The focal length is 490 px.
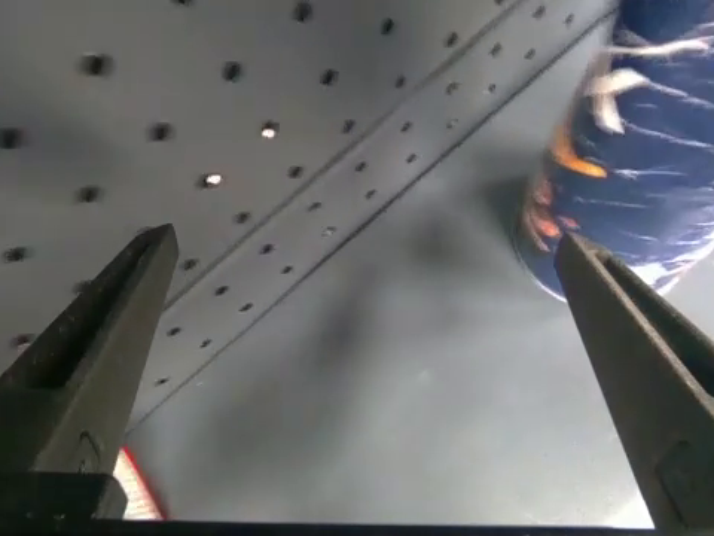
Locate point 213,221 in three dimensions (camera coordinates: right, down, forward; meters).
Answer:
(-0.046, -0.015, 0.154)

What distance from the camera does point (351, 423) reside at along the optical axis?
0.198m

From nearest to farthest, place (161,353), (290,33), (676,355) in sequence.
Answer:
1. (676,355)
2. (290,33)
3. (161,353)

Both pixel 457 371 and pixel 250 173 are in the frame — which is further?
pixel 457 371

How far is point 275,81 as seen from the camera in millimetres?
134

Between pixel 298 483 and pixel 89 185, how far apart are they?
0.451 ft

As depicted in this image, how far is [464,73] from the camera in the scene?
19.7 centimetres

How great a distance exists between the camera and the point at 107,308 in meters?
0.093

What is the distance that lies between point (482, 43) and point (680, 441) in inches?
6.26

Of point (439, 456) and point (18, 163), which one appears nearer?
point (18, 163)

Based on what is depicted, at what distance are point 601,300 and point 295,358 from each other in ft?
0.439

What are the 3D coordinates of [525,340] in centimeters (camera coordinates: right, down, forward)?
(6.7, 2.9, 19.9)

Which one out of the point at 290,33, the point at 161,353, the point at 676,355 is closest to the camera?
the point at 676,355

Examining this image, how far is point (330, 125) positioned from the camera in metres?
0.162

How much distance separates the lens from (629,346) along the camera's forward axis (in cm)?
9.7

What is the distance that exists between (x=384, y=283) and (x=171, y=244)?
114 millimetres

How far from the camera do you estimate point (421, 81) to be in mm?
181

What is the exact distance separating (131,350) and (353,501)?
12.4 centimetres

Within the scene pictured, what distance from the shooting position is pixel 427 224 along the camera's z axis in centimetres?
22.4

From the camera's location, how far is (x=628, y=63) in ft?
0.396

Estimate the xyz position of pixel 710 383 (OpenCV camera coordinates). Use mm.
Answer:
(62, 20, 89)

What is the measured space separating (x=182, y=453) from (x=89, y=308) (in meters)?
0.135

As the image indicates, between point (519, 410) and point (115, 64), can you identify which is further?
point (519, 410)
